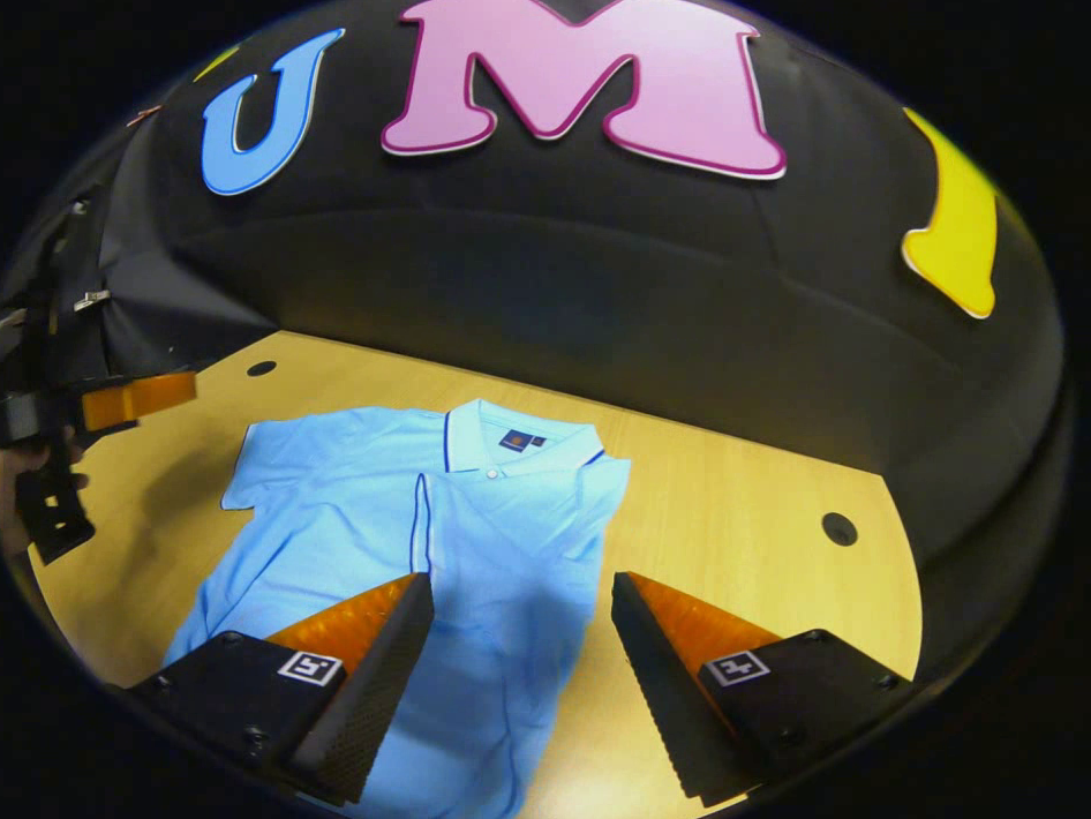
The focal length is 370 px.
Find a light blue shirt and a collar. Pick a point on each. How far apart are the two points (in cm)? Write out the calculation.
Light blue shirt: pixel (389, 493), depth ≈ 31.1 cm
Collar: pixel (573, 444), depth ≈ 38.5 cm
Gap across the image ≈ 18.0 cm
Depth gap = 38.5 - 31.1 = 7.4 cm
Straight-line distance = √(gap across the image² + depth gap²) = √(18.0² + 7.4²) = 19.5 cm
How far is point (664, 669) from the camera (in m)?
0.077
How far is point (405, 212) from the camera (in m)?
0.311
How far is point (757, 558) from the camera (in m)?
0.258
